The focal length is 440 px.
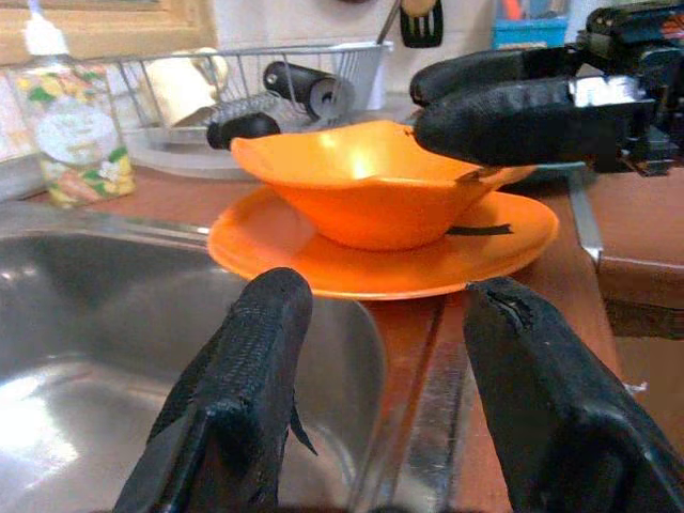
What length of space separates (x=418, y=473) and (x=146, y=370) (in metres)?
0.31

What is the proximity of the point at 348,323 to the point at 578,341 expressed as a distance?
16.3cm

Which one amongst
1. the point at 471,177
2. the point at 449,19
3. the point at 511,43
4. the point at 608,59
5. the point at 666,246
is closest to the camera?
the point at 608,59

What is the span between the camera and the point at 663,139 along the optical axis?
0.14m

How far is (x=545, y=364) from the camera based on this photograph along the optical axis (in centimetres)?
6.7

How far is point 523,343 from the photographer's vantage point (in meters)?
0.07

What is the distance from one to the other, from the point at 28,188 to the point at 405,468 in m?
0.45

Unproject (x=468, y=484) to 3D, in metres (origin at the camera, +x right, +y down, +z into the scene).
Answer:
(0.041, 0.075, 0.145)

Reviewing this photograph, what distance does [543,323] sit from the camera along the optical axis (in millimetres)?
76

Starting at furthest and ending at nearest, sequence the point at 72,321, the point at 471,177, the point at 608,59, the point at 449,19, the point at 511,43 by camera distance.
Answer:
the point at 449,19 > the point at 511,43 > the point at 72,321 > the point at 471,177 > the point at 608,59

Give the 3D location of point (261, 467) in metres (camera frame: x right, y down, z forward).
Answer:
(-0.013, 0.031, 0.064)

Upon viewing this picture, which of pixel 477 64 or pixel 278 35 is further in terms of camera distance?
pixel 278 35

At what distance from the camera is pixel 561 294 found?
0.24m

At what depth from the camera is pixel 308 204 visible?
23.1 centimetres

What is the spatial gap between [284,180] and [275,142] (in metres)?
0.11

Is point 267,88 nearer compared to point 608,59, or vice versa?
point 608,59

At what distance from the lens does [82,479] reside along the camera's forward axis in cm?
31.6

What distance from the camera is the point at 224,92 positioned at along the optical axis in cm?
52.9

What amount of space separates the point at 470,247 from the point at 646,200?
0.20 metres

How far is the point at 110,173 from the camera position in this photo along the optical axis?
15.72 inches

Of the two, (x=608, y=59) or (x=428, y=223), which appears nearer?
(x=608, y=59)

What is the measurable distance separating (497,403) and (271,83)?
2.081 feet

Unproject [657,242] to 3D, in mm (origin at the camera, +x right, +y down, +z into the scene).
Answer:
(218, -13, 302)
